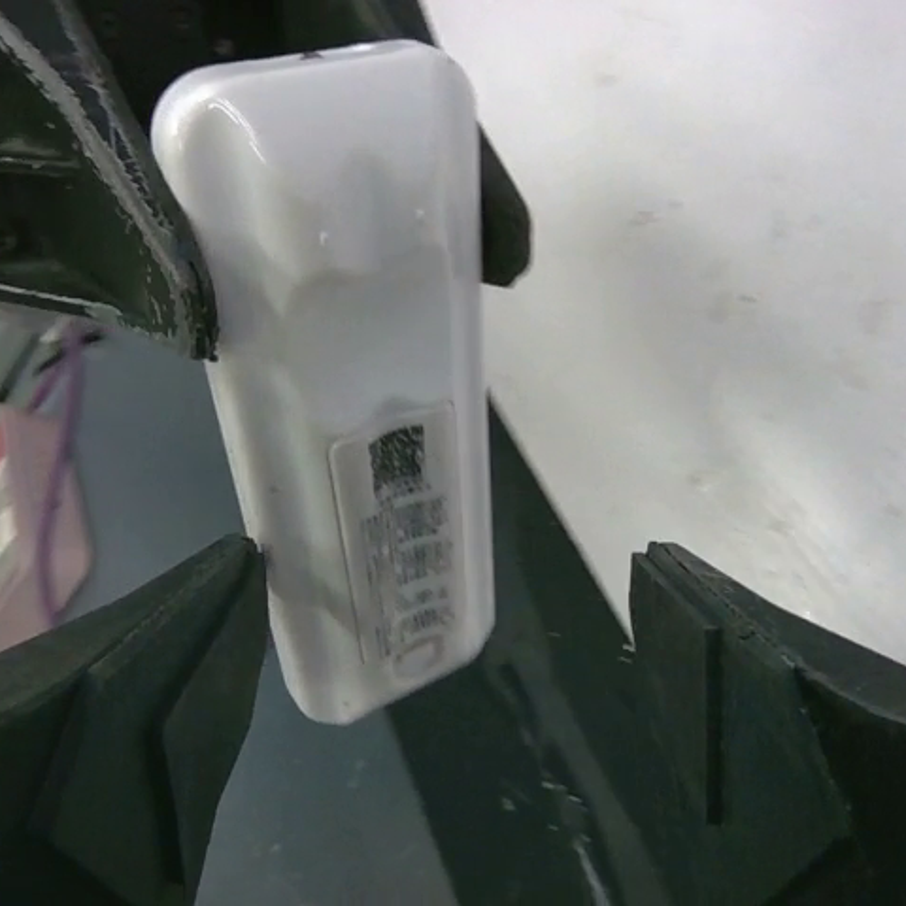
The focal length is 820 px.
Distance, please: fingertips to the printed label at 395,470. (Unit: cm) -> 1.8
